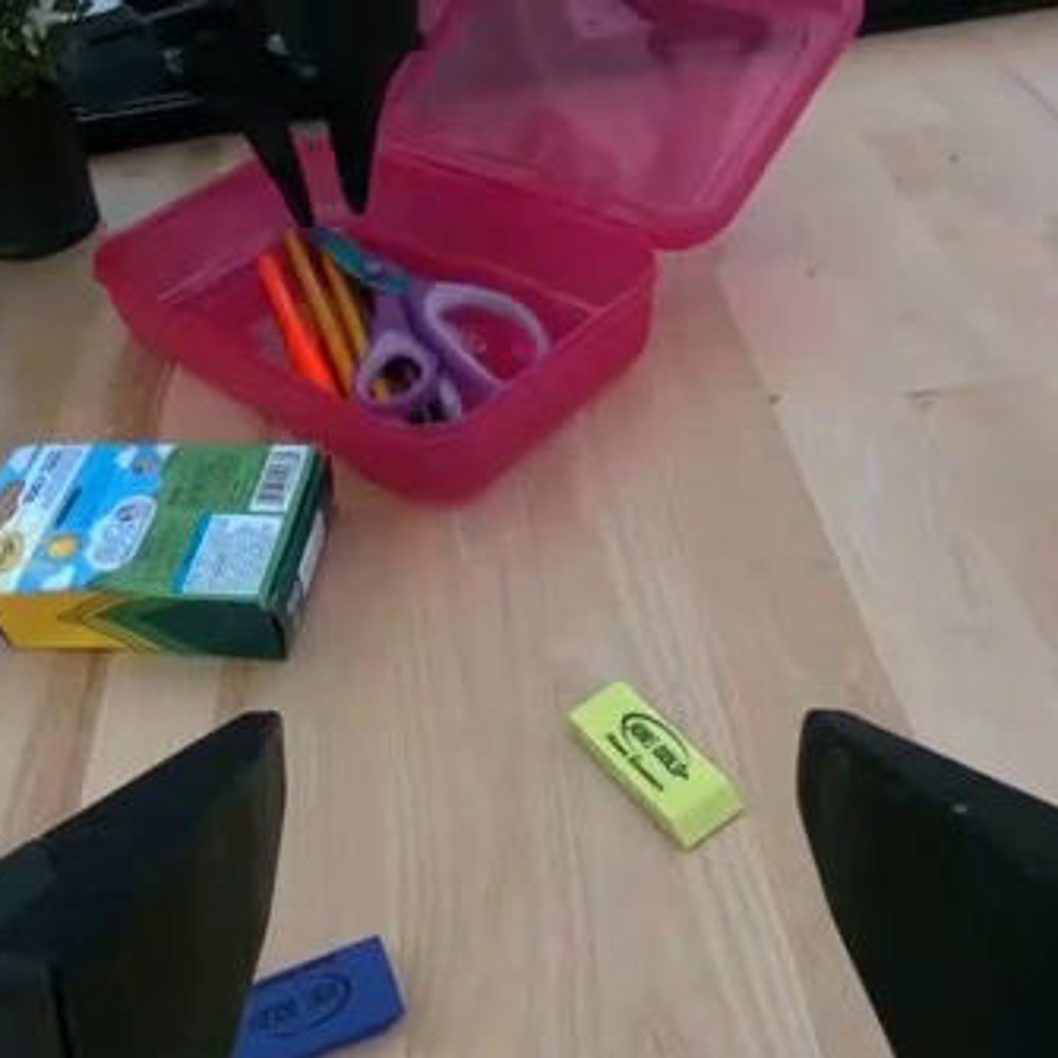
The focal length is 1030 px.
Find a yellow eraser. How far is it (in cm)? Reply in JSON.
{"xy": [664, 772], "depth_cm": 27.0}
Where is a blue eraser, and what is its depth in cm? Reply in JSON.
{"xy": [320, 1005], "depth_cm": 24.1}
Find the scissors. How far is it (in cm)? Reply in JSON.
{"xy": [418, 304], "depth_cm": 40.5}
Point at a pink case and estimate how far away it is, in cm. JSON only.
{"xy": [595, 115], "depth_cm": 43.8}
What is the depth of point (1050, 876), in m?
0.069
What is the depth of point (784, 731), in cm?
28.1
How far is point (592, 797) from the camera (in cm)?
27.5
